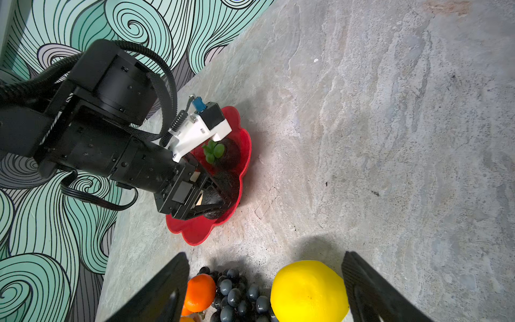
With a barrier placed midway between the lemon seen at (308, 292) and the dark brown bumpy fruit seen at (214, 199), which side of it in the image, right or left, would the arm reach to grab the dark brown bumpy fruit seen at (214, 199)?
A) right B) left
B) left
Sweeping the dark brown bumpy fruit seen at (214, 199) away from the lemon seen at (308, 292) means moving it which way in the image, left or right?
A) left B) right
A) left
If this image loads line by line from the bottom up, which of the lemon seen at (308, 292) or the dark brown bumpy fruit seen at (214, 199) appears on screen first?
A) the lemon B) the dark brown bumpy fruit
A) the lemon
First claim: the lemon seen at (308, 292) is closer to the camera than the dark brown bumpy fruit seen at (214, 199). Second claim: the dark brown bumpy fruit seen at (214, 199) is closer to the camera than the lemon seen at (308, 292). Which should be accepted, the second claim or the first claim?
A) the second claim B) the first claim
B) the first claim
